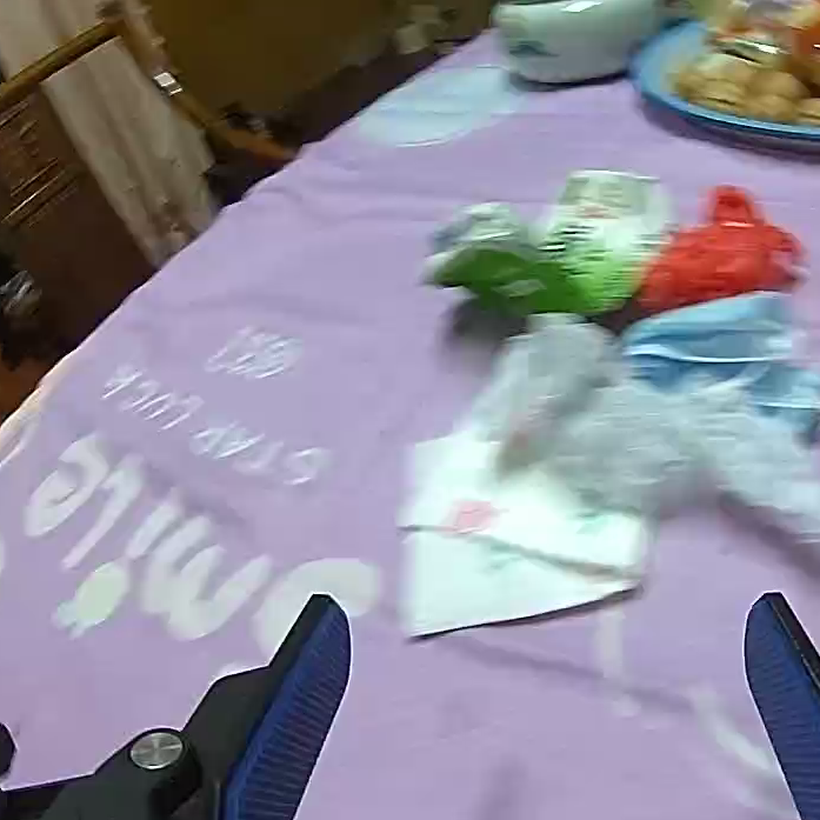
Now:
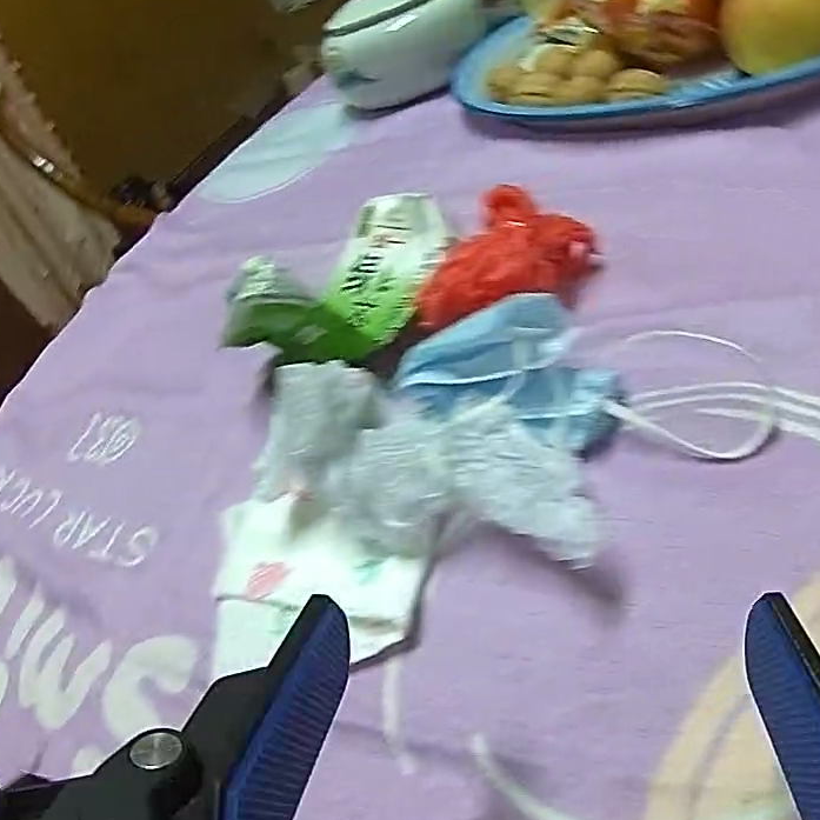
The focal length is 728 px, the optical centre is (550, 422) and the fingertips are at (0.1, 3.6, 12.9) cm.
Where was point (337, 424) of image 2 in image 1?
[580, 377]
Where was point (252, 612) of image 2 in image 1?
[450, 547]
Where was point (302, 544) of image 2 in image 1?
[511, 487]
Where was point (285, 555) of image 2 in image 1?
[491, 496]
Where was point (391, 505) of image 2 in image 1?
[632, 463]
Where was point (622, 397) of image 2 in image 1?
out of view
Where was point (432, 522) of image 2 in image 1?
[665, 485]
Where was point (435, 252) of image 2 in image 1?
[657, 235]
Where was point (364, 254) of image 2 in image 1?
[567, 222]
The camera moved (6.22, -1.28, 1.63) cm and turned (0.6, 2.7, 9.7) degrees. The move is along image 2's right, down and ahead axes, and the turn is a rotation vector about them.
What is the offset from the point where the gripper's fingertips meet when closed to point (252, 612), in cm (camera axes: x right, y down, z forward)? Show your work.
Match in image 1: (450, 547)
Lens distortion: too large to triangulate
Depth ≈ 22.0 cm
Right of the camera ≈ -9.9 cm
Down from the camera ≈ 6.3 cm
Offset = (right, down, depth) − fingertips = (-9.9, 6.3, 22.0) − (0.1, 3.6, 12.9) = (-10.0, 2.7, 9.1) cm
Would closing now pinch that exact spot? no
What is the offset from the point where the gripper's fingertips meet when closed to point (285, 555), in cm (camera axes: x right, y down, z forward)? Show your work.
Match in image 1: (491, 496)
Lens distortion: too large to triangulate
Depth ≈ 23.3 cm
Right of the camera ≈ -9.0 cm
Down from the camera ≈ 4.5 cm
Offset = (right, down, depth) − fingertips = (-9.0, 4.5, 23.3) − (0.1, 3.6, 12.9) = (-9.1, 0.9, 10.4) cm
Would closing now pinch that exact spot? no
